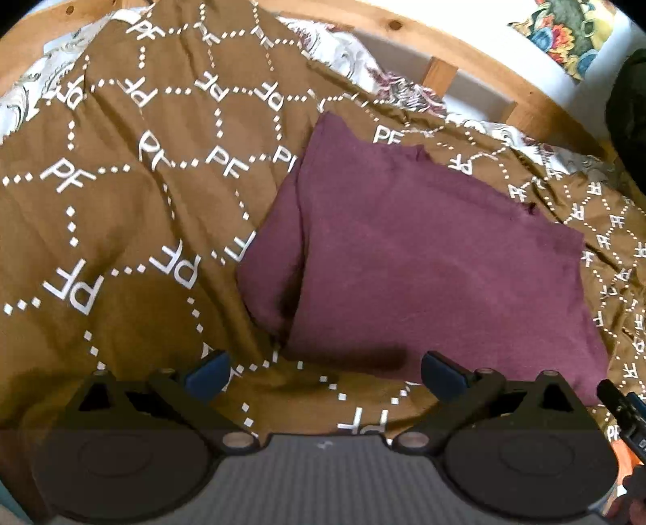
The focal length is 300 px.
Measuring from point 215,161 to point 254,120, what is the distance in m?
0.067

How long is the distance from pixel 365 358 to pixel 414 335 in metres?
0.044

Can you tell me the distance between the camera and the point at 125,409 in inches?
2.44

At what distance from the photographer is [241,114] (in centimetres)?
22.8

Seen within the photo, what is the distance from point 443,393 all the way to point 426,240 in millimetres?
183

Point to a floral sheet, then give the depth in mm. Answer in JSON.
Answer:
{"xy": [355, 56], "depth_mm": 358}

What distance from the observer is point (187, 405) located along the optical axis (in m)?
0.072

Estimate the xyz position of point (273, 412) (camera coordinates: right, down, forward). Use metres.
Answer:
(-0.031, 0.076, 0.161)

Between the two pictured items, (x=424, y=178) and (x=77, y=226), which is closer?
(x=77, y=226)

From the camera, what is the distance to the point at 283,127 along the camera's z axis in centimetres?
26.5

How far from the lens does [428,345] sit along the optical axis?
0.204 m

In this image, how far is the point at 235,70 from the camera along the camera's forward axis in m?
0.221

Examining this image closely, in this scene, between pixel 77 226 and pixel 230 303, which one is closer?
pixel 77 226

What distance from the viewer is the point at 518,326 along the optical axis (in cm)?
24.2

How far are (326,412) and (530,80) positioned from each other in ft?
2.292

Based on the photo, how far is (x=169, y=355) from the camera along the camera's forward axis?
0.481 feet

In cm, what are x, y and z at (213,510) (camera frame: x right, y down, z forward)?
(-1.9, 3.9, 3.7)
